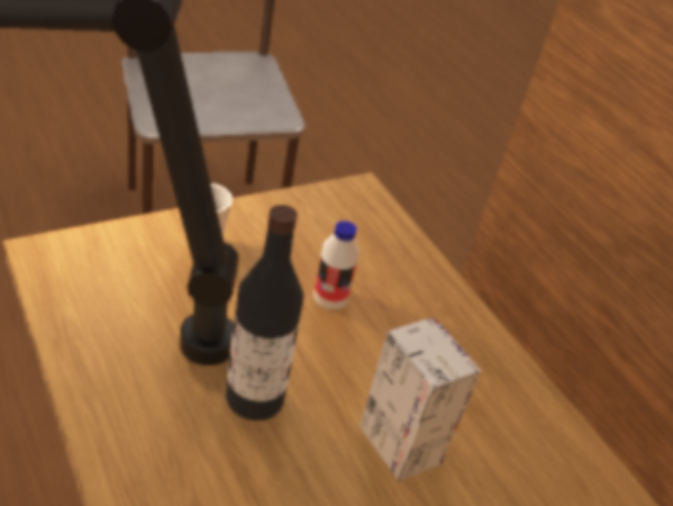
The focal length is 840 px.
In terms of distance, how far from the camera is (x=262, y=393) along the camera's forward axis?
1.004m

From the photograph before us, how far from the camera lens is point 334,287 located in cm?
118.5

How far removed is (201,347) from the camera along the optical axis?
3.507 feet

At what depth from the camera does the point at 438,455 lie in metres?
1.019

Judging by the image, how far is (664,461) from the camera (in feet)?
4.758

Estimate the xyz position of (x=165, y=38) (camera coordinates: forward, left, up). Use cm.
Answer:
(79.7, 16.5, 20.5)

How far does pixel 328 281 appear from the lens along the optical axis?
1.181 metres

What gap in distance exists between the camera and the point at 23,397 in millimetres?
1936

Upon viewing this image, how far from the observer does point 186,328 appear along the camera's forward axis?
3.571ft

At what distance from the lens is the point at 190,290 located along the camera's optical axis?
100.9cm
